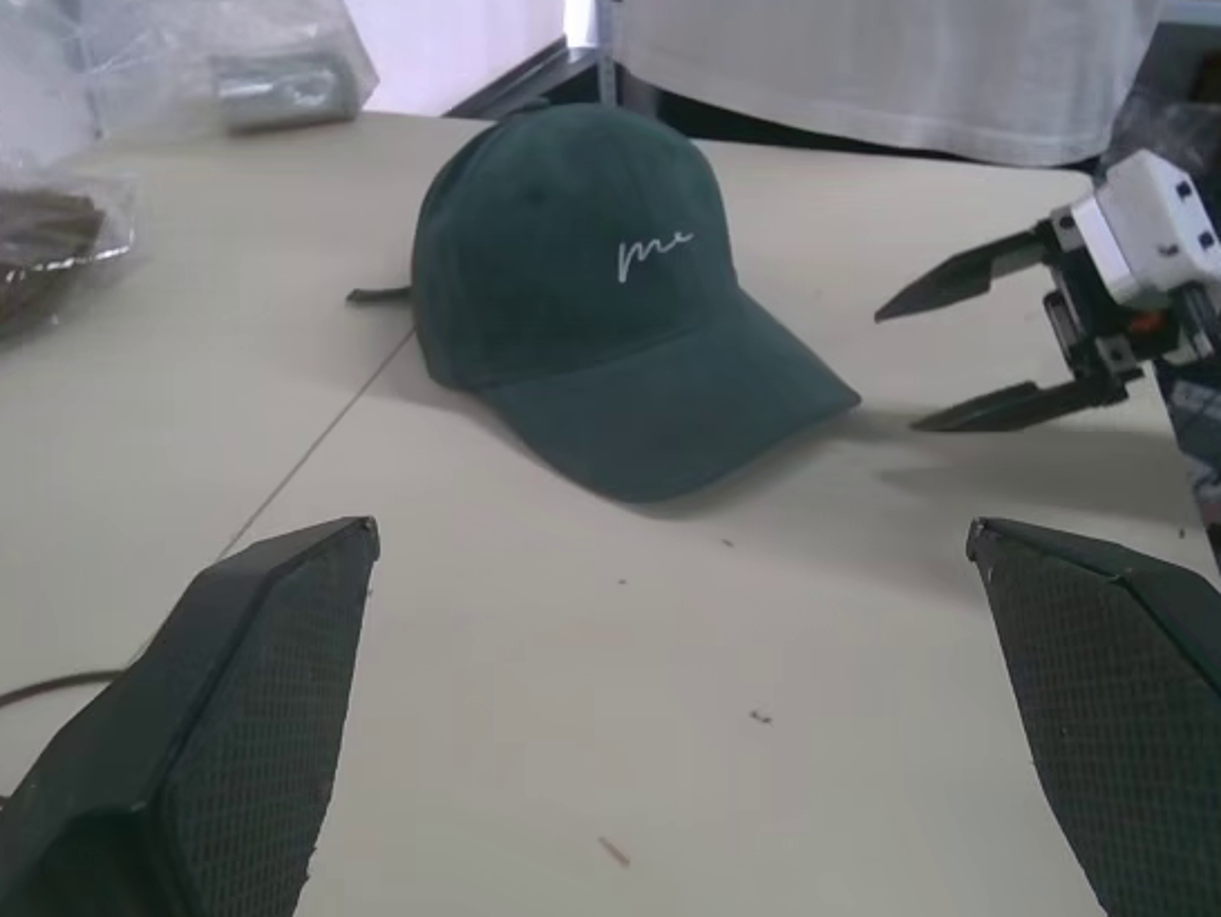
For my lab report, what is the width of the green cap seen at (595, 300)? About 15.1cm.
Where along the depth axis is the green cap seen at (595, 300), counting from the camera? It's about 40.2cm away.
